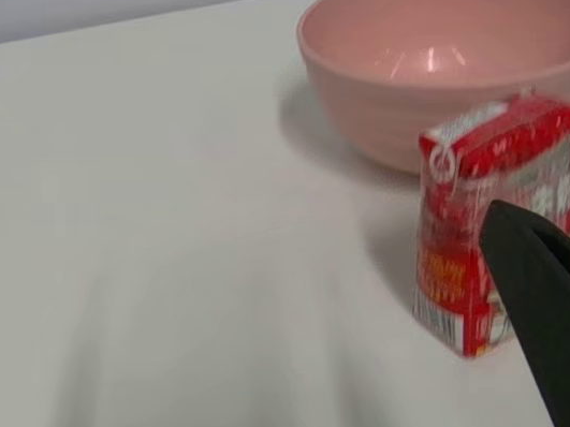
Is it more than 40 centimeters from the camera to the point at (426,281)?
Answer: nope
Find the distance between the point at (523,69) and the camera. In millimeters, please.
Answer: ~404 millimeters
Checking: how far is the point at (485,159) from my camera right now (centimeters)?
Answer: ~23.3 centimeters
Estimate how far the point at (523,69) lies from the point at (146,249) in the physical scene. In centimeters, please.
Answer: ~22.7 centimeters
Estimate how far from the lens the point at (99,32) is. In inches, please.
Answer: ~23.9 inches
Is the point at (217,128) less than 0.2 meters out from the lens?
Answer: nope
